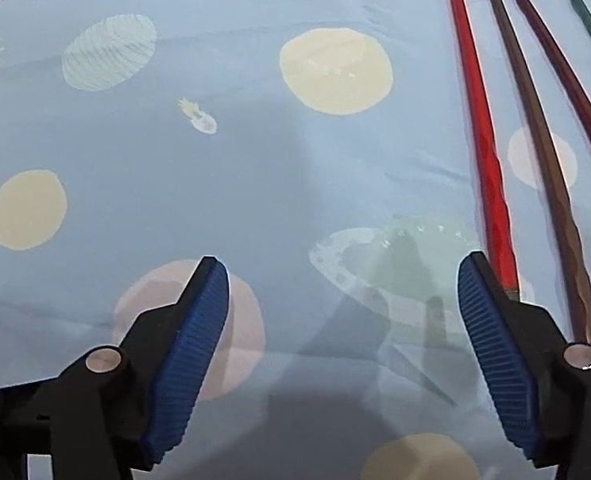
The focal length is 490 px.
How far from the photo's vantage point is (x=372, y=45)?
191 millimetres

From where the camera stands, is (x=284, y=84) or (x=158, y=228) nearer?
(x=158, y=228)

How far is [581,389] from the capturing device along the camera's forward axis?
0.226 feet

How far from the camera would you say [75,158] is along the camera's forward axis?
0.176m

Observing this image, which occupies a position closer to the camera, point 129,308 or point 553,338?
point 553,338

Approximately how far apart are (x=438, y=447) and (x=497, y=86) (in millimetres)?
141

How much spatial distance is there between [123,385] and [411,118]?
0.142 metres

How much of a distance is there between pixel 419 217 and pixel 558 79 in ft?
0.317

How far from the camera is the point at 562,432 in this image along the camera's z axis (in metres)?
0.065

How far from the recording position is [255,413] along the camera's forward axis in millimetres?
139

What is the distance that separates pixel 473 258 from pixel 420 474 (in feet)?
0.222

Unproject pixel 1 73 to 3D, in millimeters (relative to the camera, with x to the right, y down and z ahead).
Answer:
(-146, -71, 197)

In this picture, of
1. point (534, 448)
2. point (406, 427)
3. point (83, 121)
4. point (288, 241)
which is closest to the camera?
point (534, 448)

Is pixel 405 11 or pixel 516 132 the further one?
pixel 405 11

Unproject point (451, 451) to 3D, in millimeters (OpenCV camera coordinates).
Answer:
(44, 65, 132)

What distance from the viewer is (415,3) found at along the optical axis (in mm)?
201

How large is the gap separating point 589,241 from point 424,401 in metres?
0.083

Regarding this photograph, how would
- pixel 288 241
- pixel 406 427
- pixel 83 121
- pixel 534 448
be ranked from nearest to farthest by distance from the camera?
pixel 534 448
pixel 406 427
pixel 288 241
pixel 83 121

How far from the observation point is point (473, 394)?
138mm

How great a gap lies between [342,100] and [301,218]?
0.169 ft

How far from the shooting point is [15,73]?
195mm

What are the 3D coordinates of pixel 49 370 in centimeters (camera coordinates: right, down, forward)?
(-8.1, 4.7, 14.5)

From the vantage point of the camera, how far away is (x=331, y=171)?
0.169m
